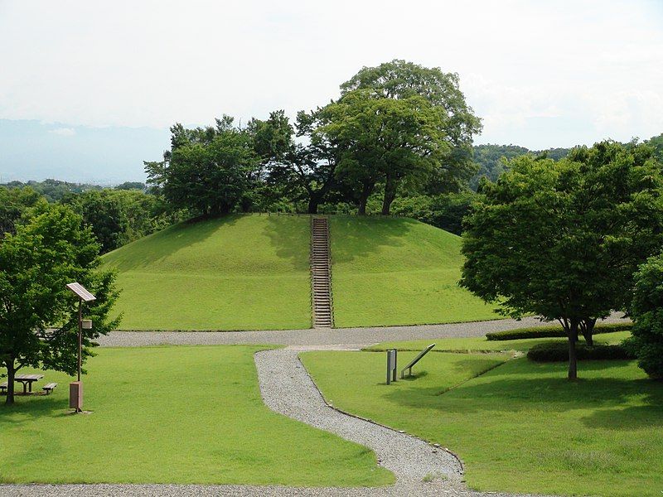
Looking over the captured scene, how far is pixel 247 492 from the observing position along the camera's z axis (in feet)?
51.2

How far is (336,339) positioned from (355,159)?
2664cm

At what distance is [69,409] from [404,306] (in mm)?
31338

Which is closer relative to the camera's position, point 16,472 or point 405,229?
point 16,472

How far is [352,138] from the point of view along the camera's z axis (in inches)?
2618

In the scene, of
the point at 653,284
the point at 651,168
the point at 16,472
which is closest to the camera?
the point at 16,472

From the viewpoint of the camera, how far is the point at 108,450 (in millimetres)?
19781

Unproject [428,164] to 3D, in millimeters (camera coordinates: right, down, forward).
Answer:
(9707, -8457, 66500)

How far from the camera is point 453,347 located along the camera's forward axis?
3944 centimetres

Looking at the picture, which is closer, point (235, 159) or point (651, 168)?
point (651, 168)

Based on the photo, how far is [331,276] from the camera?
2288 inches

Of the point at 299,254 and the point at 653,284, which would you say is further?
the point at 299,254

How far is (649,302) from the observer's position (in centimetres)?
2488

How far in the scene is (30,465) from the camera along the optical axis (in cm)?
1814

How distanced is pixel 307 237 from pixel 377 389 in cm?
3742

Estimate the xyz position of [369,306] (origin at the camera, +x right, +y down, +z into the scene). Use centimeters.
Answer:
(301, 460, 5281)

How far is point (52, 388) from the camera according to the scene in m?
29.1

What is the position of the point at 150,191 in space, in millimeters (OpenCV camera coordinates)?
(-18582, -5825, 67875)

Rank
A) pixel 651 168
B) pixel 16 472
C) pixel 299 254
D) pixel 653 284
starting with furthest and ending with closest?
pixel 299 254, pixel 651 168, pixel 653 284, pixel 16 472

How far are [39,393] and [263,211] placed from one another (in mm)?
50831

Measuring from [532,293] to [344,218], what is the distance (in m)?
42.2

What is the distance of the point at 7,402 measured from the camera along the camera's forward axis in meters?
26.7

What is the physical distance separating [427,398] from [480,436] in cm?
704
